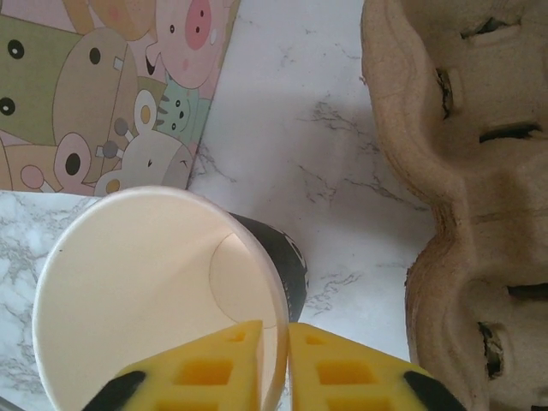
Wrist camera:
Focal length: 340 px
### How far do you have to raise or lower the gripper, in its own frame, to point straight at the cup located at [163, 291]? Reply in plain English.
The up/down offset of the cup located at [163, 291] from the tool axis, in the gripper frame, is 0.033 metres down.

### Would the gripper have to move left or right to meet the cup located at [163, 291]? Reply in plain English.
Compared with the jaws, the cup located at [163, 291] is off to the left.

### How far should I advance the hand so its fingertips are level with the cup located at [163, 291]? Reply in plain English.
Counting only the direction the gripper points, the cup located at [163, 291] is ahead of the jaw tips by 0.057 metres.

